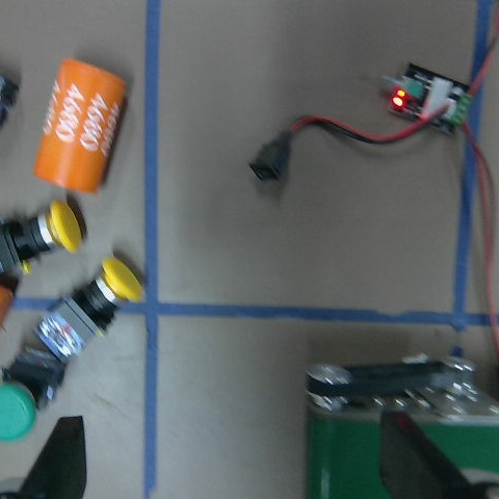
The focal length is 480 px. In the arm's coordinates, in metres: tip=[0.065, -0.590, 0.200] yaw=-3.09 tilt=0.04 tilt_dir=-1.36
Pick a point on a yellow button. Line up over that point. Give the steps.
Yellow button: pixel (120, 280)
Spot straight below the gripper: (211, 304)
Error right in the image ≈ -0.065 m
Error up in the image ≈ 0.025 m
Image right, in the arm's axes = (cos(yaw), sin(yaw)) = (cos(-3.09), sin(-3.09)) = (-0.999, -0.052)
Image up, in the arm's axes = (-sin(yaw), cos(yaw)) = (0.052, -0.999)
Move = error right × image right + error up × image up = -0.065 × (-0.999, -0.052) + 0.025 × (0.052, -0.999) = (0.066, -0.022) m
Target = tip + move = (0.065, -0.590) + (0.066, -0.022) = (0.131, -0.612) m
Length of the move = √(0.066² + (-0.022)²) = 0.070 m
Lined up before moving (within 0.02 m)? 0.070 ≥ 0.02, so no
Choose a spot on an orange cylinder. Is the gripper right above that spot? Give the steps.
Orange cylinder: pixel (87, 94)
Spot straight below the gripper: (211, 304)
Error right in the image ≈ -0.078 m
Error up in the image ≈ 0.149 m
Image right, in the arm's axes = (cos(yaw), sin(yaw)) = (cos(-3.09), sin(-3.09)) = (-0.999, -0.052)
Image up, in the arm's axes = (-sin(yaw), cos(yaw)) = (0.052, -0.999)
Move = error right × image right + error up × image up = -0.078 × (-0.999, -0.052) + 0.149 × (0.052, -0.999) = (0.086, -0.145) m
Target = tip + move = (0.065, -0.590) + (0.086, -0.145) = (0.151, -0.735) m
Length of the move = √(0.086² + (-0.145)²) = 0.169 m
Lined up (within 0.02 m)? 0.169 ≥ 0.02, so no
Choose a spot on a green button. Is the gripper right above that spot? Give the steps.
Green button: pixel (6, 408)
Spot straight below the gripper: (211, 304)
Error right in the image ≈ -0.134 m
Error up in the image ≈ -0.050 m
Image right, in the arm's axes = (cos(yaw), sin(yaw)) = (cos(-3.09), sin(-3.09)) = (-0.999, -0.052)
Image up, in the arm's axes = (-sin(yaw), cos(yaw)) = (0.052, -0.999)
Move = error right × image right + error up × image up = -0.134 × (-0.999, -0.052) + (-0.050) × (0.052, -0.999) = (0.131, 0.057) m
Target = tip + move = (0.065, -0.590) + (0.131, 0.057) = (0.196, -0.533) m
Length of the move = √(0.131² + 0.057²) = 0.143 m
Lined up (within 0.02 m)? 0.143 ≥ 0.02, so no
